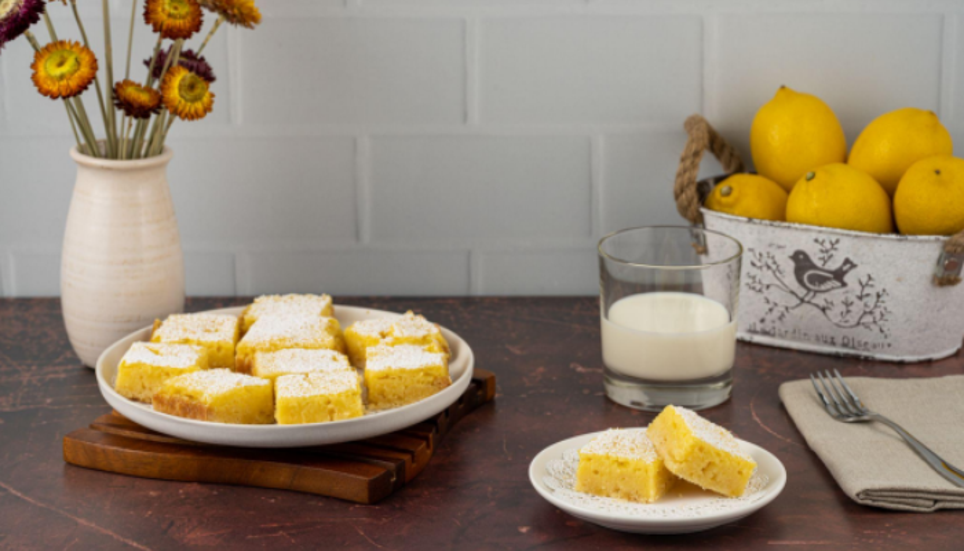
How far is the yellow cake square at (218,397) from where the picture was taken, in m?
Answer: 0.87 m.
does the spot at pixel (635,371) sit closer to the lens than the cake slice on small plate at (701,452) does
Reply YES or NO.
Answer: NO.
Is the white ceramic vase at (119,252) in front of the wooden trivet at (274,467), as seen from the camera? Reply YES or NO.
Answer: NO.
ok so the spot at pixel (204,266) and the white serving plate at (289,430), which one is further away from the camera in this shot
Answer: The spot at pixel (204,266).
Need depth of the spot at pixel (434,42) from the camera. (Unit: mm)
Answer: 1175 mm.
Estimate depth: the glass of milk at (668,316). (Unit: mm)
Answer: 953 mm.
